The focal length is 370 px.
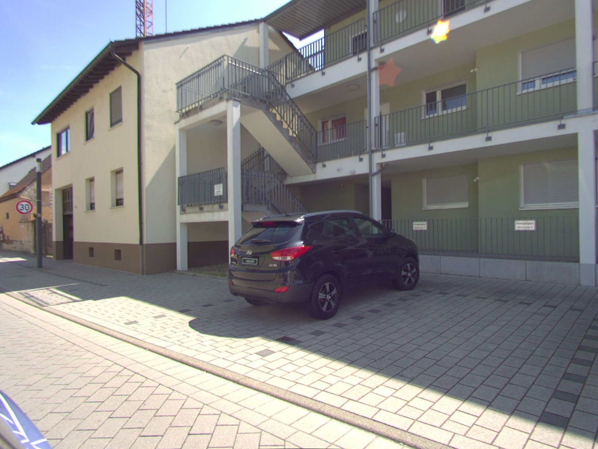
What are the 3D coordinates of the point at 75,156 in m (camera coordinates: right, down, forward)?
(-10.09, -3.00, 17.00)

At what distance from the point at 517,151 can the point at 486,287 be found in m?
4.49

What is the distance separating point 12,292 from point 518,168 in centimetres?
1324

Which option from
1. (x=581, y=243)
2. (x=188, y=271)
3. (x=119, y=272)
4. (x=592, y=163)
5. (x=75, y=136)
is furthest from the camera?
(x=75, y=136)

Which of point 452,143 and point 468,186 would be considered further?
point 468,186

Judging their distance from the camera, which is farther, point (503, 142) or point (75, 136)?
point (75, 136)

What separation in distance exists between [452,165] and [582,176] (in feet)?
11.5

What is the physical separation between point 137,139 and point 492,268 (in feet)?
35.9

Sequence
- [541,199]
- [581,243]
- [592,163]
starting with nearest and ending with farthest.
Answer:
[592,163]
[581,243]
[541,199]

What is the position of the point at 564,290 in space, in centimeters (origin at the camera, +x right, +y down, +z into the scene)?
(483, 117, 673)

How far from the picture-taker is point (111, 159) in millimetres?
13866

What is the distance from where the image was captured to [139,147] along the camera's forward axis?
11871 millimetres

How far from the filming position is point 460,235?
457 inches

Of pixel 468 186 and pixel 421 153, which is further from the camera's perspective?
pixel 468 186

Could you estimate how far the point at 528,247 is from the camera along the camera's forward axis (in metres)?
9.66

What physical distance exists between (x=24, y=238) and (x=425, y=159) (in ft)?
89.9

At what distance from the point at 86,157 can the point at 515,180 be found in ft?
52.7

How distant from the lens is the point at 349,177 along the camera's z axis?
1462 centimetres

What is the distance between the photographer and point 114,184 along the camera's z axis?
45.9 feet

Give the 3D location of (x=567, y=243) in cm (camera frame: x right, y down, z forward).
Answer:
(656, 44, 902)

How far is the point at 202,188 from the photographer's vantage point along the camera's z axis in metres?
13.3

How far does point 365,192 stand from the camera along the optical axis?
14959 mm

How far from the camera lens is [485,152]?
33.2ft
